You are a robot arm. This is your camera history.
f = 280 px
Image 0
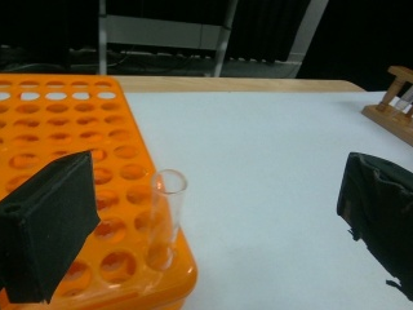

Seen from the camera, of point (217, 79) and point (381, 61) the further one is point (381, 61).
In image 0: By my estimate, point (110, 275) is 14 cm from the camera.
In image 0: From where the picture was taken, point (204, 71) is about 214 cm away.
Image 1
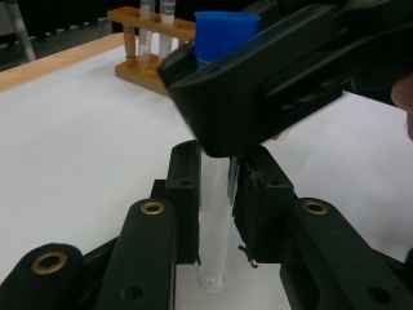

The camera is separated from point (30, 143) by 27 cm.
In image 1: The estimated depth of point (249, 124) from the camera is 8 cm.
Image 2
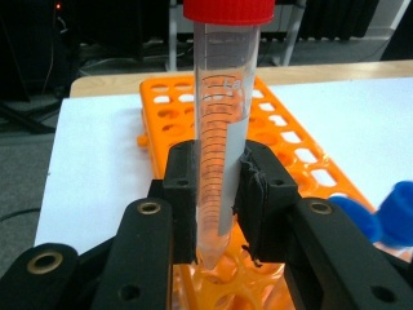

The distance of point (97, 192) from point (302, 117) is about 24 cm.
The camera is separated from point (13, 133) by 119 cm.
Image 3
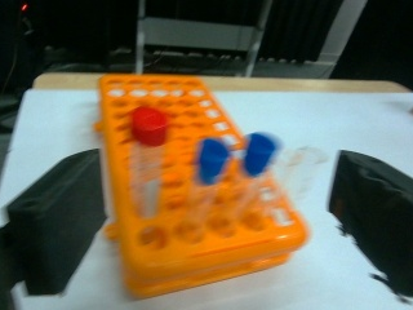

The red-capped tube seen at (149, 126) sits 13 cm from the camera.
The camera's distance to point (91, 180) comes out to 8 cm.
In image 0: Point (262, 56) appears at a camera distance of 253 cm.
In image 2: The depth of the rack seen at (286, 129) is 23 cm.
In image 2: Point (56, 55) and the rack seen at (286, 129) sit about 131 cm from each other.
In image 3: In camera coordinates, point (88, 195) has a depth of 8 cm.
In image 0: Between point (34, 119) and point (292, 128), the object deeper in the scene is point (292, 128).
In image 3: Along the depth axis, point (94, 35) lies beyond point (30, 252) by 147 cm.
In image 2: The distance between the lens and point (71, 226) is 20 cm.
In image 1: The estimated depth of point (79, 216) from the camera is 22 cm.
